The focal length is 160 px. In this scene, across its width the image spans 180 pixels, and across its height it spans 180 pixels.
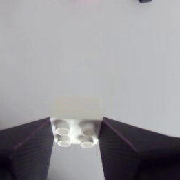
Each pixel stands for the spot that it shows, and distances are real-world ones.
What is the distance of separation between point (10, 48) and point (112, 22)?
0.17 meters

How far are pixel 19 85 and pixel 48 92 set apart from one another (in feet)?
0.17

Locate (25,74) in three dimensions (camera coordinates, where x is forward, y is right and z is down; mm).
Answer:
(231, -102, -23)

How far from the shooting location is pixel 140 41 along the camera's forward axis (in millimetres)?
214

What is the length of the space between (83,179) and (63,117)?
0.704 ft

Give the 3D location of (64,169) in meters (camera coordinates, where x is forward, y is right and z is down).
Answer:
(0.251, -0.043, 0.141)

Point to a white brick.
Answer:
(78, 125)

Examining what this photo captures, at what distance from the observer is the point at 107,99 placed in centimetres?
22.9

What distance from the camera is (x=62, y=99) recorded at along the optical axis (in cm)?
10.6

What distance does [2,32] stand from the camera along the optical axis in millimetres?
224

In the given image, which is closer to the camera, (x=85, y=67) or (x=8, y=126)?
(x=85, y=67)

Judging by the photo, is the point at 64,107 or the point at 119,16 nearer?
the point at 64,107

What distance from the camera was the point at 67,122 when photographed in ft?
0.31

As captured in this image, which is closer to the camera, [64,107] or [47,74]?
[64,107]

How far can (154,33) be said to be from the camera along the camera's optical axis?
0.692ft

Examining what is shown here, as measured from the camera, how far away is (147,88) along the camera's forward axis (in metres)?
0.22

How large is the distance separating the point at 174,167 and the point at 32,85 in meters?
0.23

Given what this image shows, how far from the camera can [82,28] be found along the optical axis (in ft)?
0.71
